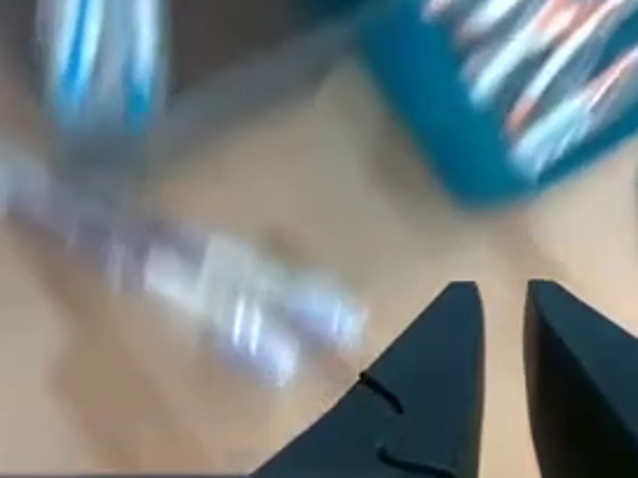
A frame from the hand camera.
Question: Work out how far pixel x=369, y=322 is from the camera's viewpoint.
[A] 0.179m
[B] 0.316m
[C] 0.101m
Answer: B

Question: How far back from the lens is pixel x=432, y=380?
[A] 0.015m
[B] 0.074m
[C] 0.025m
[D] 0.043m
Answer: B

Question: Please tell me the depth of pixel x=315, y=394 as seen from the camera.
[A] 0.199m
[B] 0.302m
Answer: B

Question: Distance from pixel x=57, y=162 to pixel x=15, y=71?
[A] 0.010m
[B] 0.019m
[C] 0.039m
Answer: C

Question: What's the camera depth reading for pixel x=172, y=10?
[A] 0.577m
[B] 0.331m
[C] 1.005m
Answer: B

